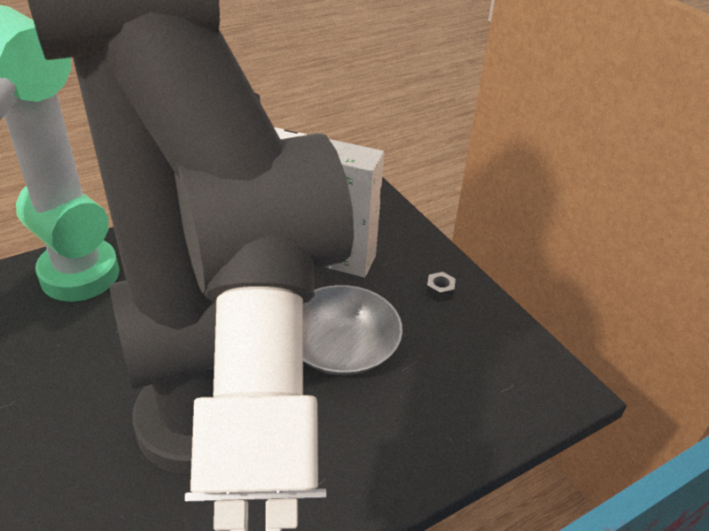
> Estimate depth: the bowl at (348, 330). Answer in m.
0.940
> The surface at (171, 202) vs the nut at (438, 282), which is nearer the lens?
surface at (171, 202)
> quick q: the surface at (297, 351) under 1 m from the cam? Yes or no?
Yes
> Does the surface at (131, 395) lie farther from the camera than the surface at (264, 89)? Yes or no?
No
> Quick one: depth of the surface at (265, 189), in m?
0.501
